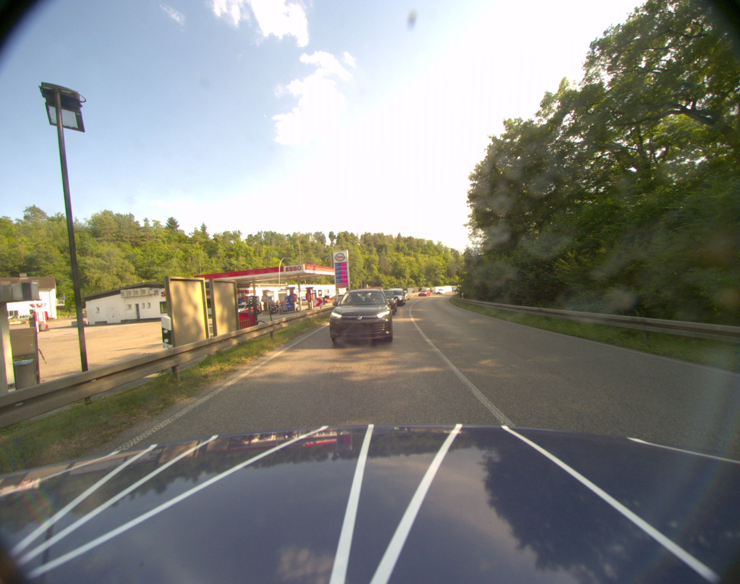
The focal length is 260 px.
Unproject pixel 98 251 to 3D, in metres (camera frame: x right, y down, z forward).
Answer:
(-81.30, -12.83, 77.42)

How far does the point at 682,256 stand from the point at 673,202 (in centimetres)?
1069

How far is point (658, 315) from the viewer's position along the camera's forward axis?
7.93 meters

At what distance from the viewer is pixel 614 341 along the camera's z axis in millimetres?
6927

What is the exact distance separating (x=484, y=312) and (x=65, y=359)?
21.3m

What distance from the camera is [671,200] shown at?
14.2m

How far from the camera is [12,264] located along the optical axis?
62361 millimetres

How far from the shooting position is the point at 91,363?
9.83m

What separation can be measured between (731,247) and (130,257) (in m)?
107

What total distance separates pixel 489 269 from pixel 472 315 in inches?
265

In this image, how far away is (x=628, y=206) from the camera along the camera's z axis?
51.6 feet

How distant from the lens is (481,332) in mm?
9740

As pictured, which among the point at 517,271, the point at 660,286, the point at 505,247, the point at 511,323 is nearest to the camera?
the point at 660,286

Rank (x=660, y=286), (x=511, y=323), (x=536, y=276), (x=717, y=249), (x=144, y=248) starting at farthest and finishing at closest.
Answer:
(x=144, y=248)
(x=536, y=276)
(x=511, y=323)
(x=660, y=286)
(x=717, y=249)

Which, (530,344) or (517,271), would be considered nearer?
(530,344)

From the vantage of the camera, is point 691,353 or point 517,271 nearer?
point 691,353

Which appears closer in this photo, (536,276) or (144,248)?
(536,276)

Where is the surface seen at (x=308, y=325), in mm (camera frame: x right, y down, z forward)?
(-2887, 1428, 11976)

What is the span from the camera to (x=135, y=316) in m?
32.7

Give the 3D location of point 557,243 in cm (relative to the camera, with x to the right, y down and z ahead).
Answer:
(1095, -304, 1525)

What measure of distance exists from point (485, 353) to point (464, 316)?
9.64m

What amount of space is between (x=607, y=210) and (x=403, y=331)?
600 inches

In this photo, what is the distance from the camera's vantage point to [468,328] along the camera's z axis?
10797 mm
